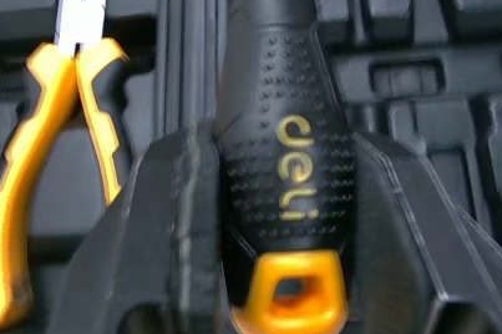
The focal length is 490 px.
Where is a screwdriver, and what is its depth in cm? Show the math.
Position in the image: (280, 145)
Opposite edges: (215, 98), (332, 90)
Span in pixels = sqrt((332 - 215)**2 + (98 - 90)**2) = 117 px
Physical span ~ 2.0 cm
Distance = focal length * physical span / span in pixels = 490 * 2.0 / 117 = 8.4 cm
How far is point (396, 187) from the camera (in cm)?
6.9
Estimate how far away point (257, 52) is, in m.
0.086
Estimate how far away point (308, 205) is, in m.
0.077
